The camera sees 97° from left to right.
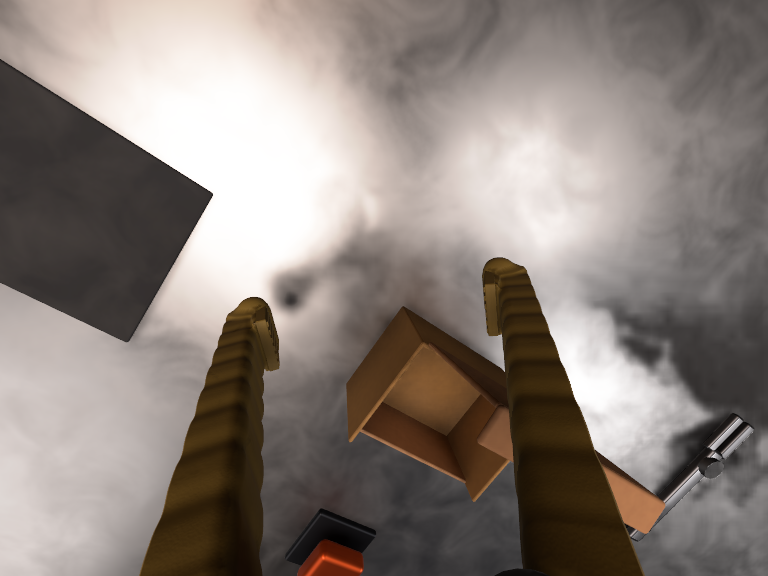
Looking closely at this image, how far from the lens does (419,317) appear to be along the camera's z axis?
292 millimetres

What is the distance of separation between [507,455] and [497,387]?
6.3 cm

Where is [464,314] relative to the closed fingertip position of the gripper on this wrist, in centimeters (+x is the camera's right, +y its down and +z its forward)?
(7.6, 1.2, 7.2)

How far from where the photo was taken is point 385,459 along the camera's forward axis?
13.33 inches

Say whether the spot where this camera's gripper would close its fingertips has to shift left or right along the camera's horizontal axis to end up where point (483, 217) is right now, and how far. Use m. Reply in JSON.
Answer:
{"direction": "right", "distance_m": 0.087}

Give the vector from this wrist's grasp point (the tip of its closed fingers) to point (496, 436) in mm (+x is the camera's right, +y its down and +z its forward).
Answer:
(50, 50, -93)

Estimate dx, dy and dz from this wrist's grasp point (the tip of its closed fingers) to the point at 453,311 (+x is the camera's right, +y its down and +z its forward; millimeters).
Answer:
(66, 9, 70)

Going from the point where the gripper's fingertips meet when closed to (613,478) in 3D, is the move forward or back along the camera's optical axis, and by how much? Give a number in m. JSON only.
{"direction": "back", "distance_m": 0.076}

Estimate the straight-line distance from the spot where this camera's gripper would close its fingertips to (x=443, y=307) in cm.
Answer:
8.8

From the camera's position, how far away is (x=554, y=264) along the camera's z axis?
303 millimetres

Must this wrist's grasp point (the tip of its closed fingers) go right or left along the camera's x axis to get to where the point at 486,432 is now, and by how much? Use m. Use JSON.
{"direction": "right", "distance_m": 0.046}

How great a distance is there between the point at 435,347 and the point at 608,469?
102mm

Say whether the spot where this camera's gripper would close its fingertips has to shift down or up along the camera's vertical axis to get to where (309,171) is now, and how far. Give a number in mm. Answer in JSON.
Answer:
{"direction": "up", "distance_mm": 99}

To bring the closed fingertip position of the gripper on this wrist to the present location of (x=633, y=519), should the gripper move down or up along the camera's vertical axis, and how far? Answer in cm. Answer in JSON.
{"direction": "down", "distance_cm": 10.1}

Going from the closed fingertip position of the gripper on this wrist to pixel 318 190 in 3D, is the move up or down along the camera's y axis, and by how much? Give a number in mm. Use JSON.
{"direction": "up", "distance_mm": 86}

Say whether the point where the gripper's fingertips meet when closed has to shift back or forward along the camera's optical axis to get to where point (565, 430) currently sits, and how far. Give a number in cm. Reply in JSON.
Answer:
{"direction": "back", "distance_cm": 15.0}

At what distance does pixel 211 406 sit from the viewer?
0.120 m

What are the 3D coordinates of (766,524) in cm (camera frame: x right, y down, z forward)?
(50.4, 31.2, 44.7)

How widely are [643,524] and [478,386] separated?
0.109 metres

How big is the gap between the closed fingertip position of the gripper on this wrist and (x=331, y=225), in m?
0.080
